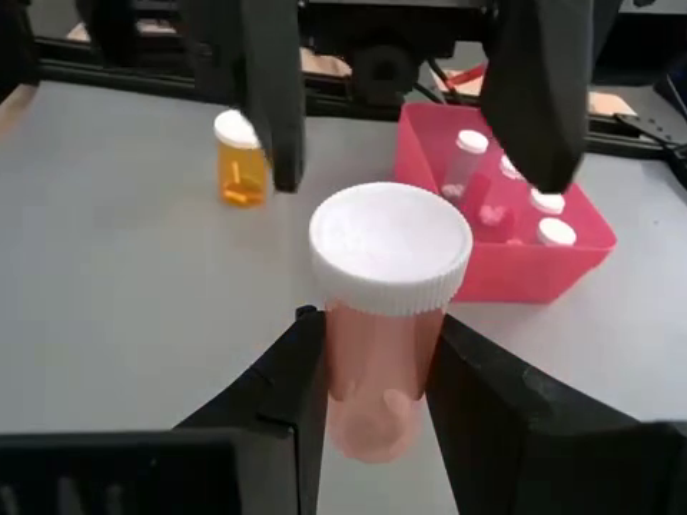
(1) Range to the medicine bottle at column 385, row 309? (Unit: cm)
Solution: 7.3 centimeters.
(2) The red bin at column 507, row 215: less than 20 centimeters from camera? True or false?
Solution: False.
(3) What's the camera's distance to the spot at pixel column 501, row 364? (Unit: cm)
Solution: 7.7 centimeters.
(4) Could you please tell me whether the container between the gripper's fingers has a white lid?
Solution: Yes, it has a white lid.
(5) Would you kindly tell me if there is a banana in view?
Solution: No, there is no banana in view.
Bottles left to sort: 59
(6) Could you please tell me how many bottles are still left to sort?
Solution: 59 bottles
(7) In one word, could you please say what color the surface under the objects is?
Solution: Gray
